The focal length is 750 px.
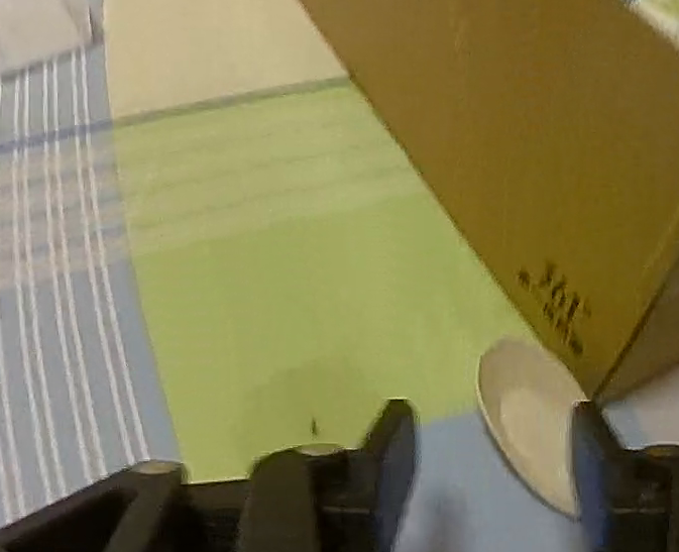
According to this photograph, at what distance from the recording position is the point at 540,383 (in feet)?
0.805

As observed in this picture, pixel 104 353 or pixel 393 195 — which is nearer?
pixel 104 353

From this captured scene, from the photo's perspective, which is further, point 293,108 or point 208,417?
point 293,108

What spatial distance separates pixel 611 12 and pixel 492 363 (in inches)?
4.93

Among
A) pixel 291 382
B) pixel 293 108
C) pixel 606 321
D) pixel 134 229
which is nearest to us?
pixel 606 321

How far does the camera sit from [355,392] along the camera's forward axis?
0.243m

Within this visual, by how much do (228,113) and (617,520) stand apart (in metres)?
0.262

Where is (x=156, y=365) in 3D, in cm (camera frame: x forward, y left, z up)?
(24.5, 6.1, -2.9)

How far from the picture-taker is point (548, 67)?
7.86 inches

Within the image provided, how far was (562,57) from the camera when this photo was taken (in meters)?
0.193

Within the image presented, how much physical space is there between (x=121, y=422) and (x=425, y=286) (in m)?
0.117

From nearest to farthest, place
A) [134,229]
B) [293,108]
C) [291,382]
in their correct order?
[291,382], [134,229], [293,108]

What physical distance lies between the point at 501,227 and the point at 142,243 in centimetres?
13.1

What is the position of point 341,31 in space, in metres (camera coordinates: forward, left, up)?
(0.337, 0.002, 0.111)

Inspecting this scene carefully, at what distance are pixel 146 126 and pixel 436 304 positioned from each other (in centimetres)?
14.6

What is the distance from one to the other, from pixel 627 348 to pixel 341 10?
0.665 ft

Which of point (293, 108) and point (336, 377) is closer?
point (336, 377)

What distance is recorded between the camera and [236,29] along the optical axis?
359mm

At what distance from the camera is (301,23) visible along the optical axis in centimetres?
36.6

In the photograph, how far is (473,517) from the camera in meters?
0.218

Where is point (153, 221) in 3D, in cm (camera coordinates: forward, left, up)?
(28.2, 7.1, 2.0)

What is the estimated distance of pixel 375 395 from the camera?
0.243m

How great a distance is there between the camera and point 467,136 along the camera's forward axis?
256 millimetres
